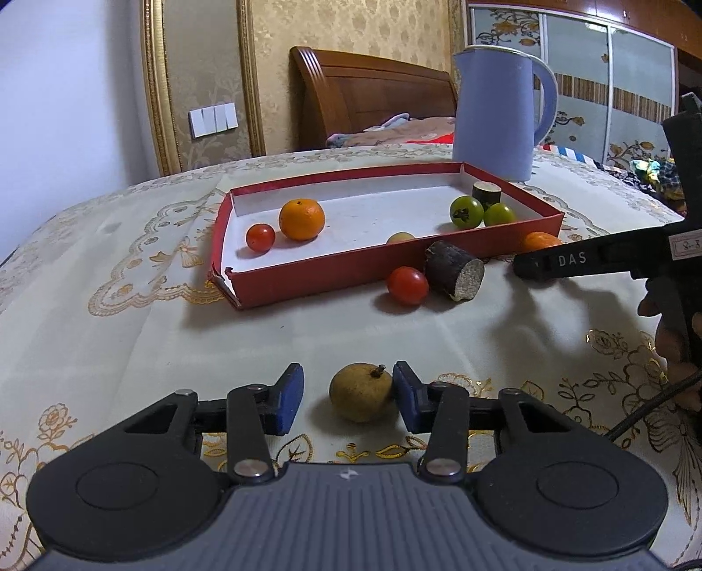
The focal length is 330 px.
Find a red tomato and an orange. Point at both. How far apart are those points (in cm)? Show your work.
Red tomato: at (408, 284), depth ≈ 21.2 cm
Orange: at (301, 218), depth ≈ 28.8 cm
Difference across the image ≈ 10.1 cm
Depth difference = 28.8 − 21.2 = 7.6 cm
Distance = √(difference across the image² + depth difference²) = √(10.1² + 7.6²) = 12.6 cm
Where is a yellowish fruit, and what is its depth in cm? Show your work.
Position in the image: (362, 389)
Edges: (329, 393), (391, 393)
Size in the image = 391 − 329 = 62 px
Actual size ≈ 2.7 cm
Distance = focal length × actual size ÷ size in the image = 330 × 2.7 ÷ 62 = 14.4 cm
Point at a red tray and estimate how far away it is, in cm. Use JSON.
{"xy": [374, 203], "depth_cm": 37.6}
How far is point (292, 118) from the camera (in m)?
1.195
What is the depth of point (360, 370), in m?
0.140
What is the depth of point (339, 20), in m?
1.181
